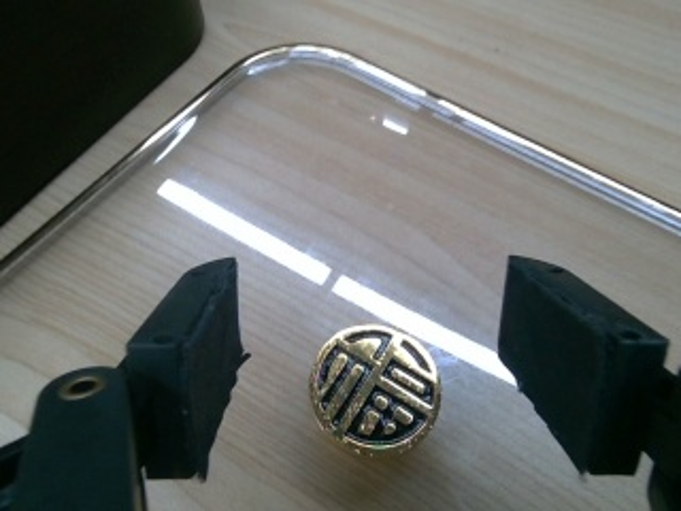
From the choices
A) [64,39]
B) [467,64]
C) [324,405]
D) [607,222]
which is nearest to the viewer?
[324,405]

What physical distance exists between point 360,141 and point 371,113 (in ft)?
0.055

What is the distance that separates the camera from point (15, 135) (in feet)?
0.507

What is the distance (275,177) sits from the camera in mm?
182

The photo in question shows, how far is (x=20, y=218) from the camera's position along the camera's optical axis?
0.168 meters

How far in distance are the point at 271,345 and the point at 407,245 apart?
0.198ft

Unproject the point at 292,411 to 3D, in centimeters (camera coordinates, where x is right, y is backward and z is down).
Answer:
(-1.4, -13.9, 4.7)

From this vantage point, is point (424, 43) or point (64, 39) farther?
point (424, 43)

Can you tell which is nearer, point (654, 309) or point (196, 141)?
point (654, 309)

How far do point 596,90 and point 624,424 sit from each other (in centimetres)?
19.0

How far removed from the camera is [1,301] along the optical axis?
152 mm

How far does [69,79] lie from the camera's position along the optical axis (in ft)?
0.536

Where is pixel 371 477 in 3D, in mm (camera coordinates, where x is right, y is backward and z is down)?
(9, -131, 63)

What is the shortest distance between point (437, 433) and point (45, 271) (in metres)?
0.141

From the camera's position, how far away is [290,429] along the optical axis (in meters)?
0.137

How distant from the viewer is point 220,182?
18.0cm

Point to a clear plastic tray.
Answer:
[328, 182]

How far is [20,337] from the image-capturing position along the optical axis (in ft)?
0.479
